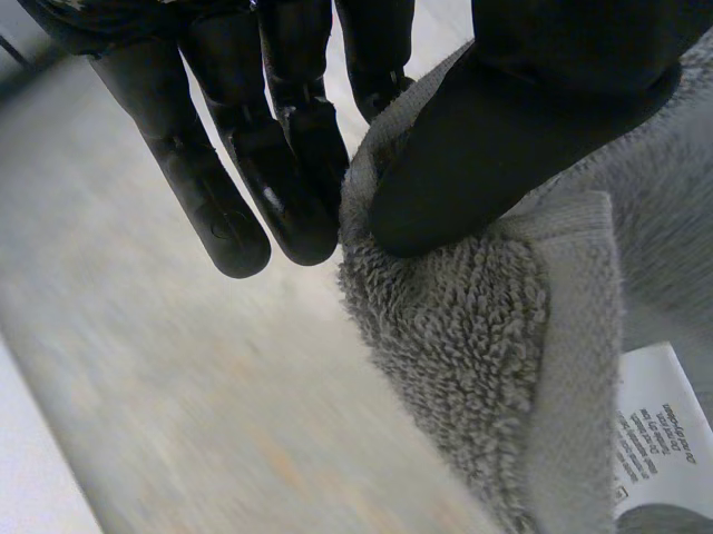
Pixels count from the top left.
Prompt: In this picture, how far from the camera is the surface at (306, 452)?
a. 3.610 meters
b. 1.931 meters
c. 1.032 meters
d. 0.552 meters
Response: d

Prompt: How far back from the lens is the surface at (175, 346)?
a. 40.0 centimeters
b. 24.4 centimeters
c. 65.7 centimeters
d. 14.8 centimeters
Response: c

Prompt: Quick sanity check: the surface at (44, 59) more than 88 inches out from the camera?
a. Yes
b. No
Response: b

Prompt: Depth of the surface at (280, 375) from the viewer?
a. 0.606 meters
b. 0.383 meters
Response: a

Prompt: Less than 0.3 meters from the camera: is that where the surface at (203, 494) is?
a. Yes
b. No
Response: b

